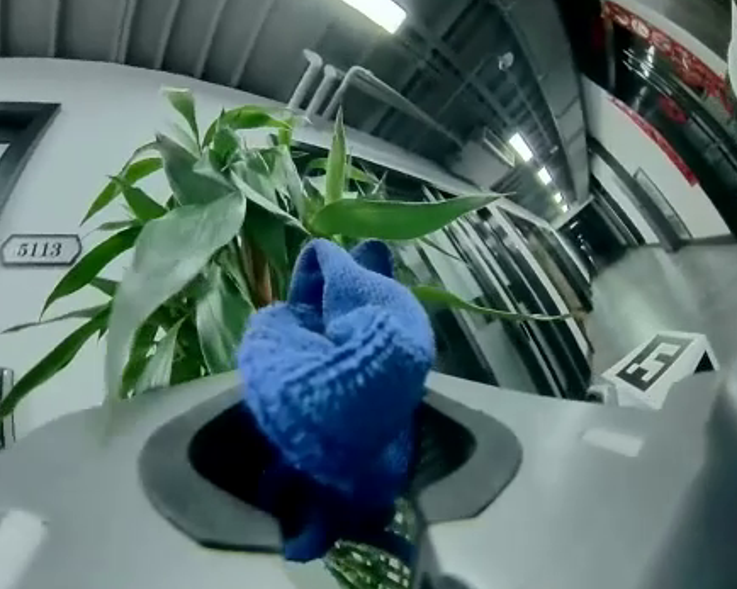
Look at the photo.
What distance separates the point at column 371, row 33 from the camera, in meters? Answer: ~1.357m
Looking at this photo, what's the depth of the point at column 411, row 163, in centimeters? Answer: ~249.1cm
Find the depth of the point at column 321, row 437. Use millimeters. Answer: ~74mm
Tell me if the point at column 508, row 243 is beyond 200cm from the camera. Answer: Yes
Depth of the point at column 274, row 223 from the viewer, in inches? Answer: ~7.8in
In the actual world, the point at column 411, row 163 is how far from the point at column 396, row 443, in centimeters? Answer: ~283.1cm
